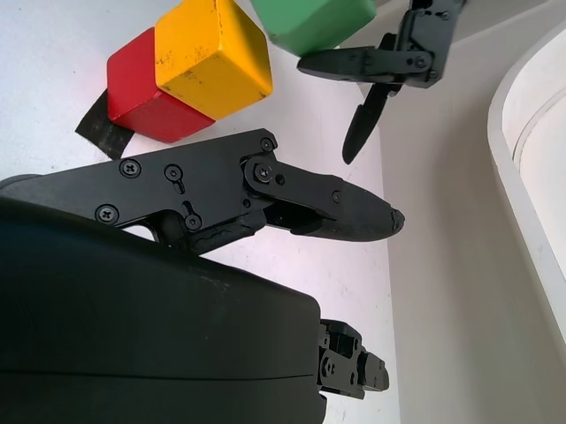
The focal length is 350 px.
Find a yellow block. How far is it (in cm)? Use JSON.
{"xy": [210, 49], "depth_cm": 17.6}
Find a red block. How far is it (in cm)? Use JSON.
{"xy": [140, 108], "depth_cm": 20.6}
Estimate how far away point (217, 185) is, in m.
0.09
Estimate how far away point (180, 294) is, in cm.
6.3
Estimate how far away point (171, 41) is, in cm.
19.4
